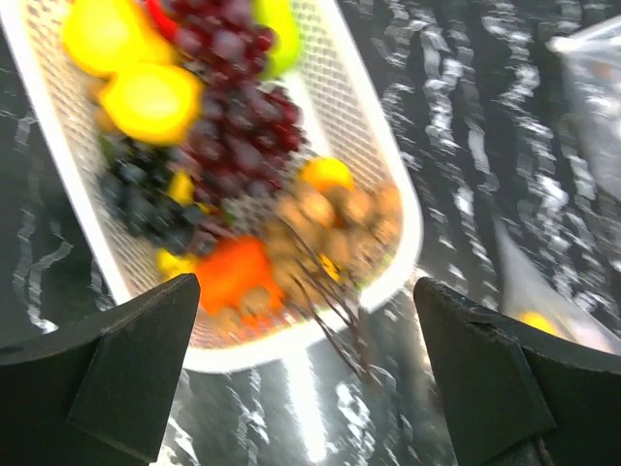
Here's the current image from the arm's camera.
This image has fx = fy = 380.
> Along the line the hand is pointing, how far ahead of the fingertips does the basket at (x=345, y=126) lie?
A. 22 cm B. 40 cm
A. 22 cm
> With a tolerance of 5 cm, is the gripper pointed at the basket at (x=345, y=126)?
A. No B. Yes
A. No
